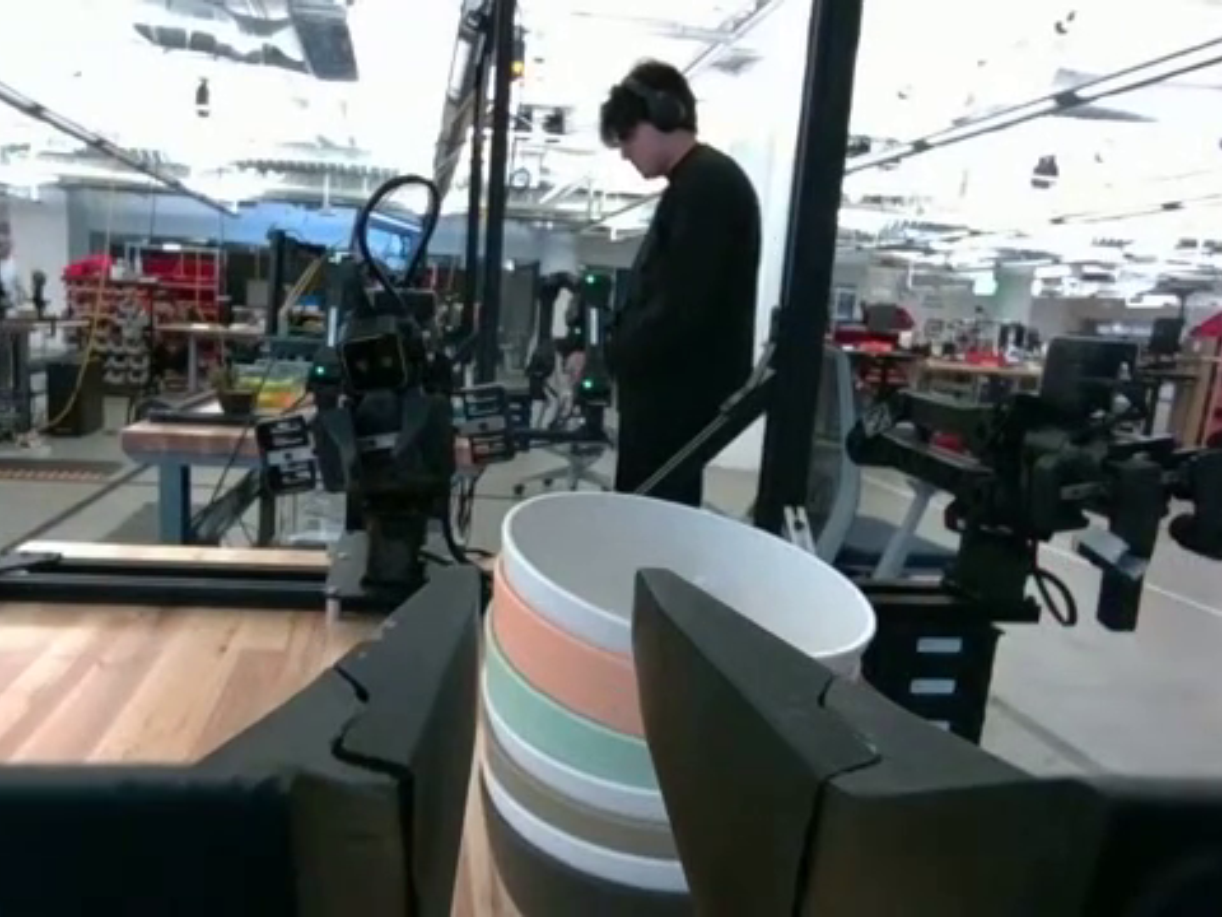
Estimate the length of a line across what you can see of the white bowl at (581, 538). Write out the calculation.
Physical span ~ 14.7 cm
Edges: (504, 563), (864, 596)
Apparent span = sqrt((864 - 504)**2 + (596 - 563)**2) = 362 px
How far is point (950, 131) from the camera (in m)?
4.83
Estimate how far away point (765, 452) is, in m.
0.78
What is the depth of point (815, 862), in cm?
6.1
